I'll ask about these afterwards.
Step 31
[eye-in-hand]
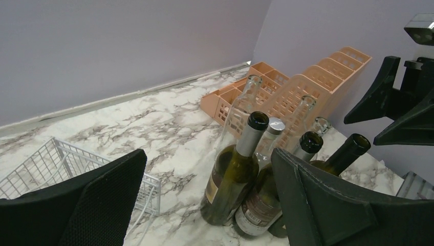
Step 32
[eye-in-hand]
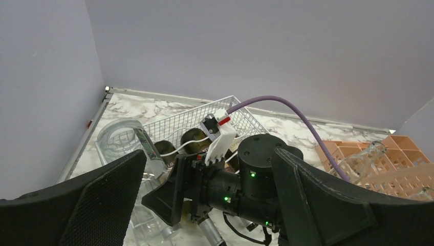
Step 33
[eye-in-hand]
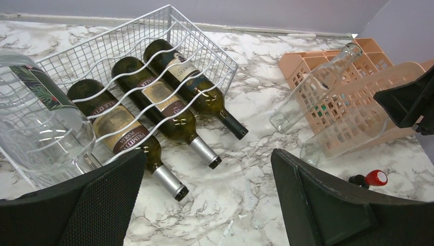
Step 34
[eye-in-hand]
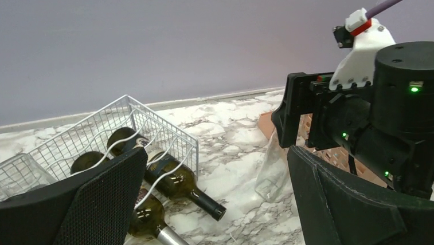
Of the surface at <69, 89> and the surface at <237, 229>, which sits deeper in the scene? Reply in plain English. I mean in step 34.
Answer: The surface at <69, 89> sits farther back.
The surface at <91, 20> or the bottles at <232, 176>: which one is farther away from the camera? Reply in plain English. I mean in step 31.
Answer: The surface at <91, 20> sits farther back.
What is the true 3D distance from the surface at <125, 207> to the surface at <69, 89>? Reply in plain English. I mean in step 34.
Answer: Close to 63.4 cm.
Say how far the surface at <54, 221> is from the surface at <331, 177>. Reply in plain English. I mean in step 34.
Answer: The distance is about 9.2 cm.
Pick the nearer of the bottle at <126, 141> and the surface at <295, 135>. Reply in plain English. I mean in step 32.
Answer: That's the bottle at <126, 141>.
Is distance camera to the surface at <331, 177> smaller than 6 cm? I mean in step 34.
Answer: No.
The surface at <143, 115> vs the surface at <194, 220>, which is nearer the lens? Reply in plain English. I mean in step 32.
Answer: Should be the surface at <194, 220>.
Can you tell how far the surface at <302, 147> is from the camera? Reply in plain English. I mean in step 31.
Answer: It's roughly 29.4 cm from the lens.
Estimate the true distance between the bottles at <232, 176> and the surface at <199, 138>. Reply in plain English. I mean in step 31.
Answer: Around 30.5 cm.
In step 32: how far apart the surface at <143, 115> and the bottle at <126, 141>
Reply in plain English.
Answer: Close to 29.7 cm.
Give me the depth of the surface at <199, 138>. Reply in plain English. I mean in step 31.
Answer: Approximately 63.9 cm.
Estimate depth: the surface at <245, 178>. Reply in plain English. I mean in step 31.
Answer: Around 35.1 cm.
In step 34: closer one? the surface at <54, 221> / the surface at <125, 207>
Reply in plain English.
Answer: The surface at <54, 221> is the nearer one.
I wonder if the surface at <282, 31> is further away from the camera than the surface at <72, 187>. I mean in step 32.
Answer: Yes.
